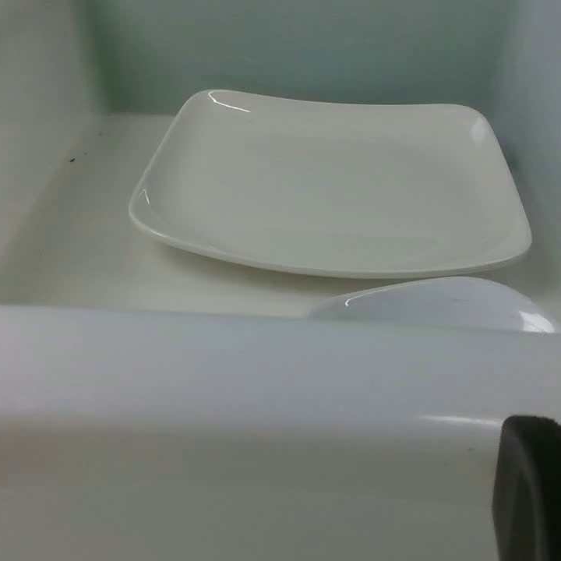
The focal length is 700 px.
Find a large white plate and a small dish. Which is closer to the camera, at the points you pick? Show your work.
Large white plate: at (329, 189), depth ~ 45.7 cm
Small dish: at (460, 301), depth ~ 32.5 cm
Depths: 32.5 < 45.7
Closer: small dish
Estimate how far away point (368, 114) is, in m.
0.545
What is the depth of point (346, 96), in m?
0.571
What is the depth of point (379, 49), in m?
0.551
